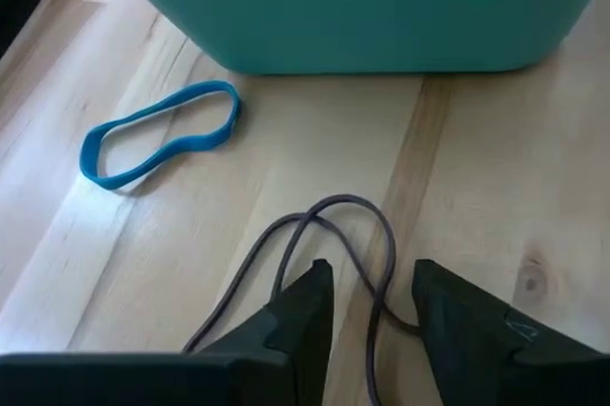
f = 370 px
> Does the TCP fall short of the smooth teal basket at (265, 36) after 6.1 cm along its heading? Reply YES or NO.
NO
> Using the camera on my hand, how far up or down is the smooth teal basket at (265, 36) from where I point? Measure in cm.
6.7 up
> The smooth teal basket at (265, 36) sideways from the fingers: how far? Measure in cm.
3.5 left
